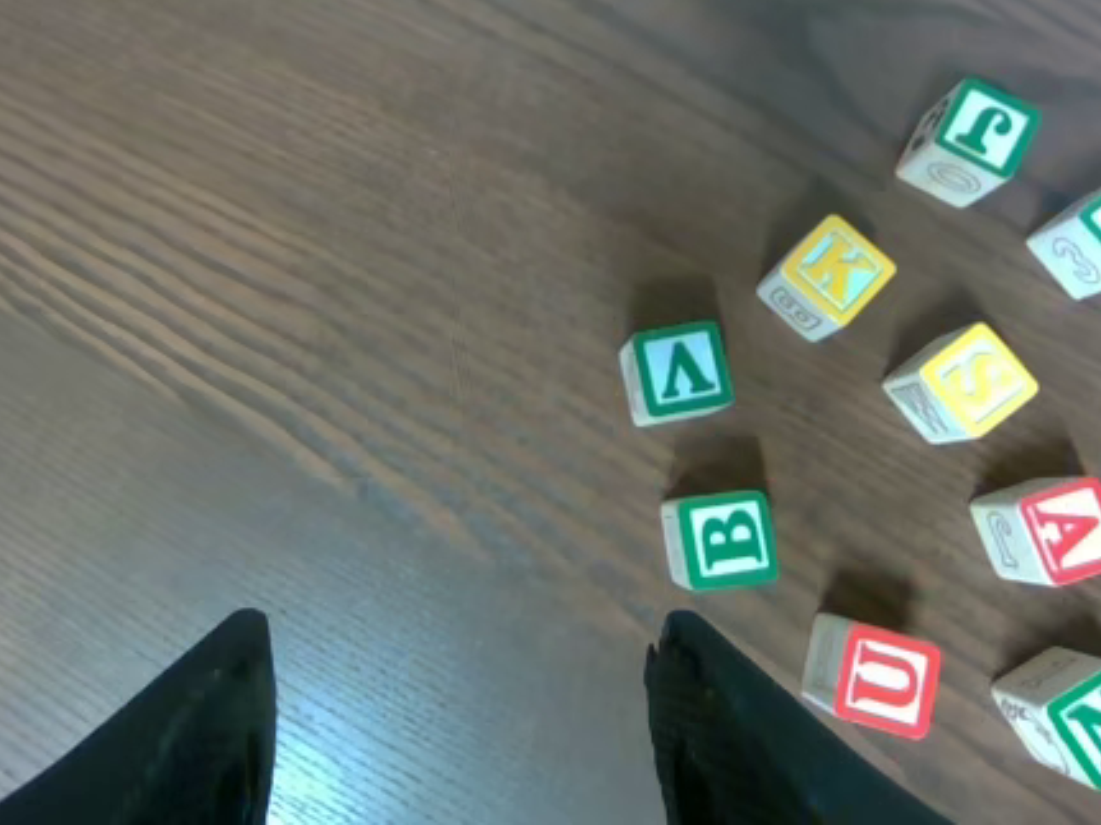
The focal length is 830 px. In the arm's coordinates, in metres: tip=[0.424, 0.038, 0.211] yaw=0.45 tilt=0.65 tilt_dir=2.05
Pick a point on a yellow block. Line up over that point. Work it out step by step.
Yellow block: at (979, 381)
Spot straight below the gripper: (468, 569)
Gap right in the image ~ 0.174 m
Gap up in the image ~ 0.065 m
Image right, in the arm's axes = (cos(yaw), sin(yaw)) = (cos(0.45), sin(0.45)) = (0.900, 0.435)
Image up, in the arm's axes = (-sin(yaw), cos(yaw)) = (-0.435, 0.900)
Move = gap right * image right + gap up * image up = 0.174 * (0.900, 0.435) + 0.065 * (-0.435, 0.900) = (0.128, 0.134) m
Goal = tip + move = (0.424, 0.038) + (0.128, 0.134) = (0.552, 0.172) m
Distance to move = sqrt(0.128**2 + 0.134**2) = 0.185 m
Already lined up (within 0.02 m)? 0.185 >= 0.02, so no
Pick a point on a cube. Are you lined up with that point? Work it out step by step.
Cube: at (834, 274)
Spot straight below the gripper: (468, 569)
Gap right in the image ~ 0.127 m
Gap up in the image ~ 0.103 m
Image right, in the arm's axes = (cos(yaw), sin(yaw)) = (cos(0.45), sin(0.45)) = (0.900, 0.435)
Image up, in the arm's axes = (-sin(yaw), cos(yaw)) = (-0.435, 0.900)
Move = gap right * image right + gap up * image up = 0.127 * (0.900, 0.435) + 0.103 * (-0.435, 0.900) = (0.069, 0.148) m
Goal = tip + move = (0.424, 0.038) + (0.069, 0.148) = (0.493, 0.186) m
Distance to move = sqrt(0.069**2 + 0.148**2) = 0.163 m
Lined up (within 0.02 m)? 0.163 >= 0.02, so no
